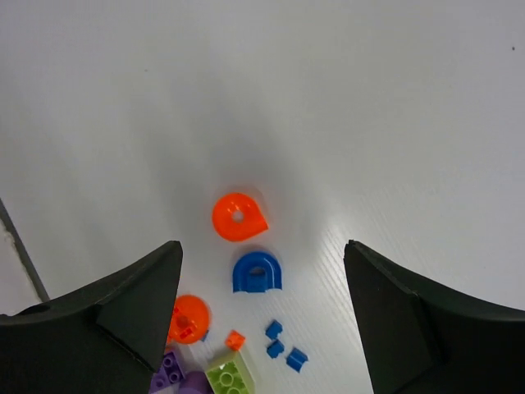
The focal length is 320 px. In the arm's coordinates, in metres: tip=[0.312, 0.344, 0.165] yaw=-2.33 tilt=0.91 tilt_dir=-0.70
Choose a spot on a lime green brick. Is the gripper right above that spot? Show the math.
Lime green brick: pixel (228, 375)
Spot straight below the gripper: (277, 231)
Error right in the image ≈ -0.047 m
Error up in the image ≈ -0.139 m
Image right, in the arm's axes = (cos(yaw), sin(yaw)) = (cos(-2.33), sin(-2.33)) = (-0.688, -0.725)
Image up, in the arm's axes = (-sin(yaw), cos(yaw)) = (0.725, -0.688)
Move = error right × image right + error up × image up = -0.047 × (-0.688, -0.725) + (-0.139) × (0.725, -0.688) = (-0.068, 0.130) m
Target = tip + move = (0.312, 0.344) + (-0.068, 0.130) = (0.244, 0.474) m
Length of the move = √((-0.068)² + 0.130²) = 0.147 m
Lined up (within 0.02 m)? 0.147 ≥ 0.02, so no
